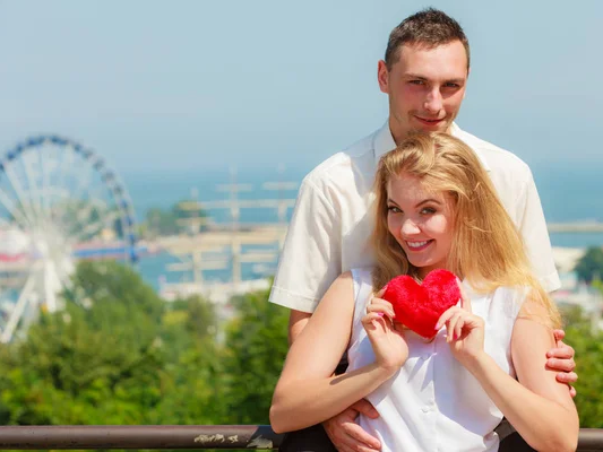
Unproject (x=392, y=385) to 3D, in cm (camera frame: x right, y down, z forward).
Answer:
(20, 35, 214)

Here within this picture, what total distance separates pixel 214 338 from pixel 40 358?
37101mm

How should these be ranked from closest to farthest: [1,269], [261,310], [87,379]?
[261,310]
[87,379]
[1,269]

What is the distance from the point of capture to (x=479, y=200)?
222 centimetres

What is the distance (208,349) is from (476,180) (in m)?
50.5

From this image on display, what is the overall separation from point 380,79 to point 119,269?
65.0m

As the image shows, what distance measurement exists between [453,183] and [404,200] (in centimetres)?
11

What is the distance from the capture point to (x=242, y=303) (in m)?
28.9

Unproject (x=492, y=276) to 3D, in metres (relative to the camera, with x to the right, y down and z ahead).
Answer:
(0.43, 0.11, 2.22)

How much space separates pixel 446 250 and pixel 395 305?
8.9 inches

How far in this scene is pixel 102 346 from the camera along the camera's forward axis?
3344cm

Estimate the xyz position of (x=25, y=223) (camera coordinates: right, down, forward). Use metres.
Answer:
(-12.43, -0.13, 44.35)

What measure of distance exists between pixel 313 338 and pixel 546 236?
0.72 metres

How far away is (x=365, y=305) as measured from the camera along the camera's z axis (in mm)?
2238

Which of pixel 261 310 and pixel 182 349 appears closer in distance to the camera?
pixel 261 310

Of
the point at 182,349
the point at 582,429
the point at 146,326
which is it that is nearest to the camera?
the point at 582,429

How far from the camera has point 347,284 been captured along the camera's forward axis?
90.5 inches

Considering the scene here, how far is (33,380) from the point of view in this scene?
3229 centimetres

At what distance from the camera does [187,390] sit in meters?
32.8

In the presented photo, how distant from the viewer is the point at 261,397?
2385 centimetres

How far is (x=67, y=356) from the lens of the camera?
33830 millimetres

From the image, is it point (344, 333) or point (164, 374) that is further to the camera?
point (164, 374)

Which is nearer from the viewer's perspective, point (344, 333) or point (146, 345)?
point (344, 333)
